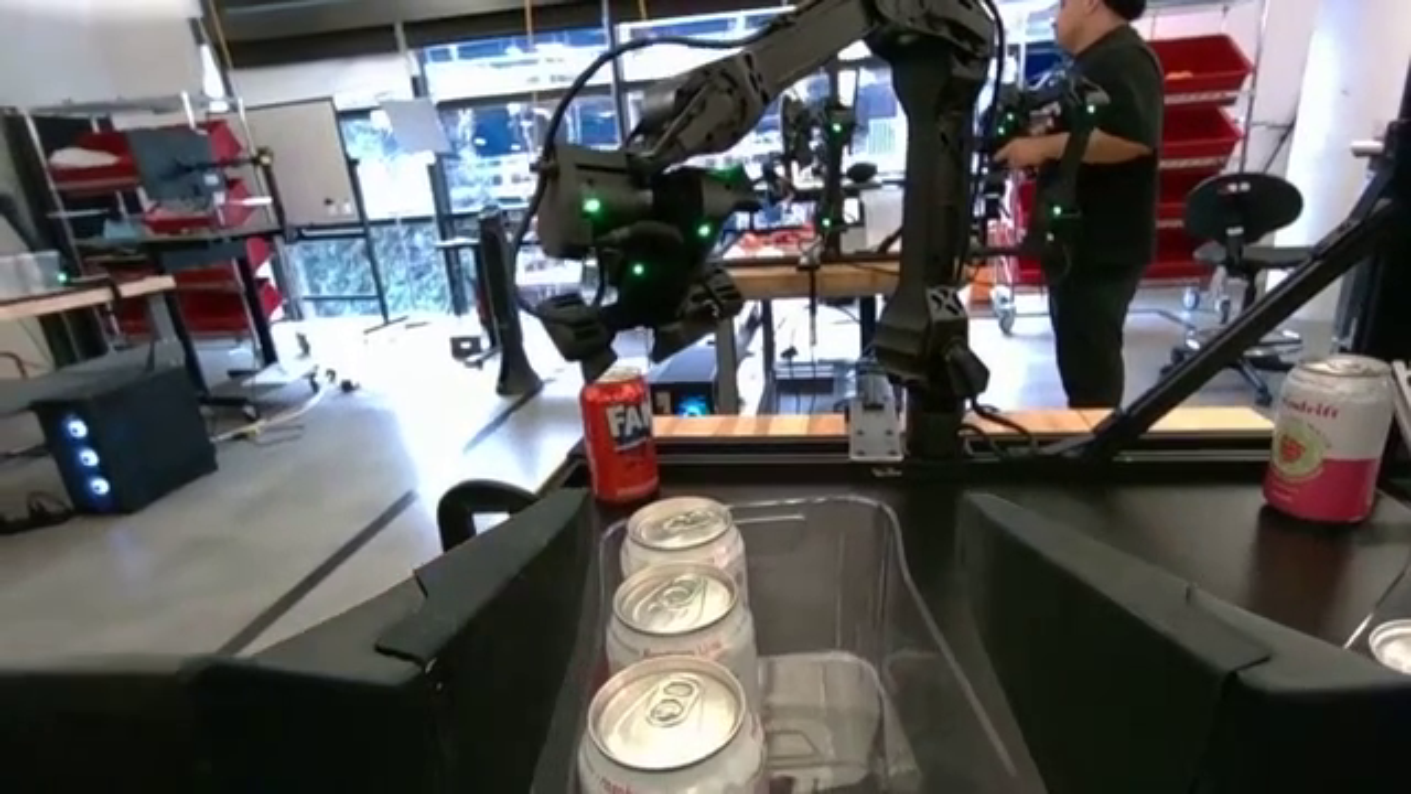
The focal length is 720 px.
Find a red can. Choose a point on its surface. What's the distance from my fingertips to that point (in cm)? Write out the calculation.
Where the fingertips would meet: pixel (779, 529), depth ≈ 11.0 cm
Red can: pixel (614, 400), depth ≈ 65.9 cm
Forward = object depth - fingertip depth = 65.9 - 11.0 = 54.9 cm
Right of the fingertips ≈ -10.1 cm
Down from the fingertips ≈ -2.2 cm
Straight-line distance = sqrt(forward^2 + right^2 + down^2) = sqrt(54.9^2 + (-10.1)^2 + (-2.2)^2) = 55.9 cm
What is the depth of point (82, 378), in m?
2.839
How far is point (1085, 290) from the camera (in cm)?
202.8
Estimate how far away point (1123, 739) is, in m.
0.070
